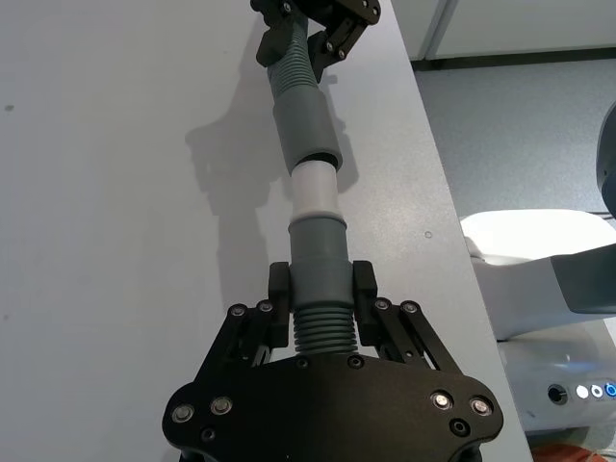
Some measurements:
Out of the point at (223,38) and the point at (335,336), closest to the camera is the point at (335,336).
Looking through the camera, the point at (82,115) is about 0.263 metres away.
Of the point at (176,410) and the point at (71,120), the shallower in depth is the point at (176,410).
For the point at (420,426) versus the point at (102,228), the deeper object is the point at (102,228).
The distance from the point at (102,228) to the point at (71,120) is 0.093 metres.
